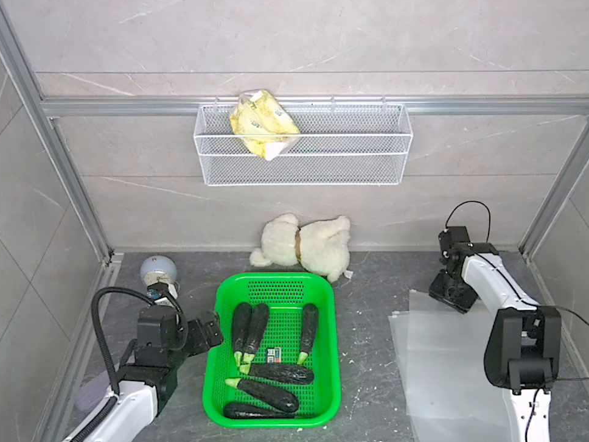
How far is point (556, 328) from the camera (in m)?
0.678
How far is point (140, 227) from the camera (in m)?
1.207
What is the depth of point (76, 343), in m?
1.104
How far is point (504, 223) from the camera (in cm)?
120.6
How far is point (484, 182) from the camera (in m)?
1.102
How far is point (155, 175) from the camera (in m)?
1.088
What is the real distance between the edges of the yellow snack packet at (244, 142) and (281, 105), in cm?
11.2
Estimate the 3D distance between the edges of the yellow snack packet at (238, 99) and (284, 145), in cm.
12.8
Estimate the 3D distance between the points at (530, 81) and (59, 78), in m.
0.968
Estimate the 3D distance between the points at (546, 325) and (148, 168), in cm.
90.3
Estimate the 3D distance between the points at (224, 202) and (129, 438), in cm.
73.1
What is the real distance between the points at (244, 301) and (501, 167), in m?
0.697
